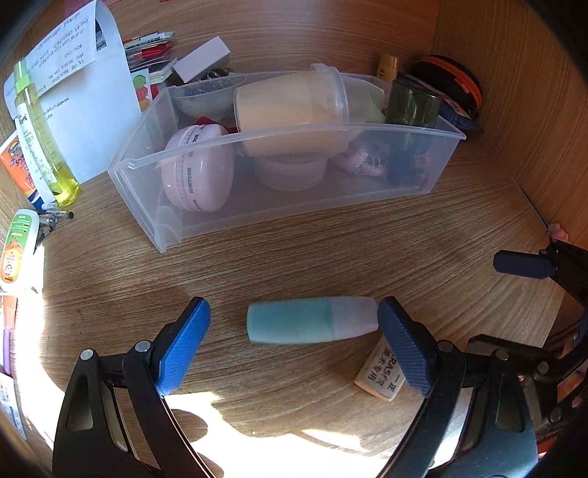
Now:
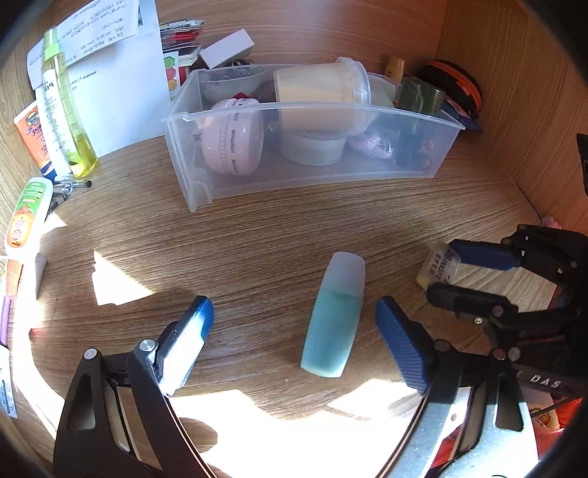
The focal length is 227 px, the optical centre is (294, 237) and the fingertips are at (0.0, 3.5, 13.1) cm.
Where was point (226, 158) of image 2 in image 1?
[187, 198]
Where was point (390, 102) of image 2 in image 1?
[379, 110]
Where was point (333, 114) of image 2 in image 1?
[304, 137]
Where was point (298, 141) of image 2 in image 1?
[272, 166]
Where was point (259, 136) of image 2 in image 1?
[226, 166]
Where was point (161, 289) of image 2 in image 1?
[135, 337]
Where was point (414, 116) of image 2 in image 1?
[405, 130]
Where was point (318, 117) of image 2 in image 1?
[287, 143]
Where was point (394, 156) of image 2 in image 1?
[385, 173]
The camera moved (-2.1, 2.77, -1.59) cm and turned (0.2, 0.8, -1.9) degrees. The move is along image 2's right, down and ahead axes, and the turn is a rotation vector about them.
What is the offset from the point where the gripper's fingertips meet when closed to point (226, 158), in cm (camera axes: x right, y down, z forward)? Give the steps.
In image 1: (187, 198)
Lens distortion: too large to triangulate
Depth by eye: about 13.6 cm
Right of the camera: about -4.4 cm
Down from the camera: about -5.2 cm
Offset = (right, down, depth) - fingertips = (-4.4, -5.2, 13.6) - (0.0, 3.5, 13.1) = (-4.4, -8.7, 0.5) cm
Between the fingers? no
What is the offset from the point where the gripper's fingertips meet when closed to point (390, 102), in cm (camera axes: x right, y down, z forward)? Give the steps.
In image 1: (379, 110)
Lens distortion: too large to triangulate
Depth by eye: about 17.0 cm
Right of the camera: about 9.0 cm
Down from the camera: about -12.7 cm
Offset = (right, down, depth) - fingertips = (9.0, -12.7, 17.0) - (0.0, 3.5, 13.1) = (9.0, -16.2, 3.9) cm
Between the fingers? no
